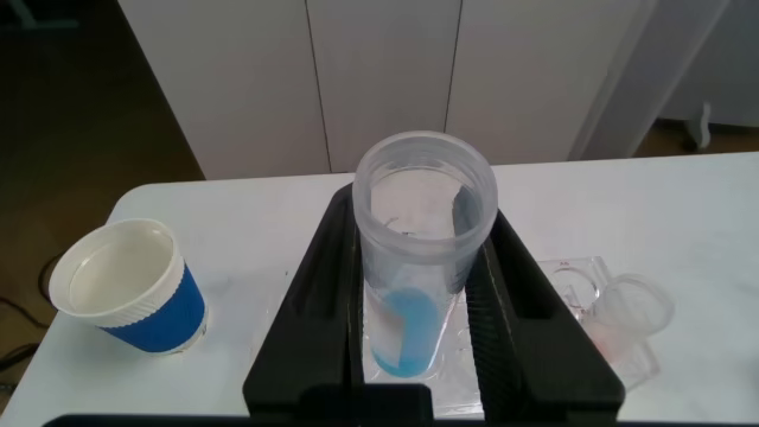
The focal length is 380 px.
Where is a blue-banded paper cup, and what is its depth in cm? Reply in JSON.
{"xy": [122, 282], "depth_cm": 25.2}
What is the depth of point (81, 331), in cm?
31.3
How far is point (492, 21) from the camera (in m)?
0.92
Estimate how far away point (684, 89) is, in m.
1.40
